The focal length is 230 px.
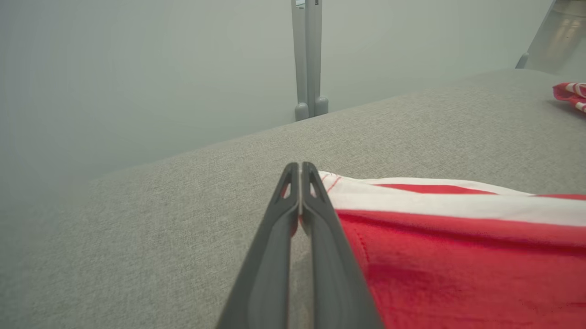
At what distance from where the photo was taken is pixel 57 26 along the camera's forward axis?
13.62 inches

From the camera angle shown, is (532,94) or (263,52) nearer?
(532,94)

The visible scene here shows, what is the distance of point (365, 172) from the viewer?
0.734ft

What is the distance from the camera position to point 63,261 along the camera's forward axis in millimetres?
175

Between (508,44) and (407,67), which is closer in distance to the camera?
(407,67)

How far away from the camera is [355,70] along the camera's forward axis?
625 millimetres

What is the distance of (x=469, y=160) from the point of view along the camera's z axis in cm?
22.6

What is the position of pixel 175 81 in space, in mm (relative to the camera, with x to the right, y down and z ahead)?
(-250, -163, 468)

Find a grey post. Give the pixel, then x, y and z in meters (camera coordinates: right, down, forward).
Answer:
[307,60], at (0.037, -0.245, 0.557)

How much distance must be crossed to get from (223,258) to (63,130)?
51.7cm

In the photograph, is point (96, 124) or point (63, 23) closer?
point (63, 23)

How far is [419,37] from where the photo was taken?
2.095 ft

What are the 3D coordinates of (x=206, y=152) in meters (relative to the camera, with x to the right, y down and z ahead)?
(-0.111, -0.006, 0.285)

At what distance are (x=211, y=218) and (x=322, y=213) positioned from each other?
14.7cm

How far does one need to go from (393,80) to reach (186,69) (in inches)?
23.27

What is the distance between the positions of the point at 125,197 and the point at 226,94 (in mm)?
356

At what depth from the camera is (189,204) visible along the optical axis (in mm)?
210

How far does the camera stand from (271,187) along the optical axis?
219 millimetres
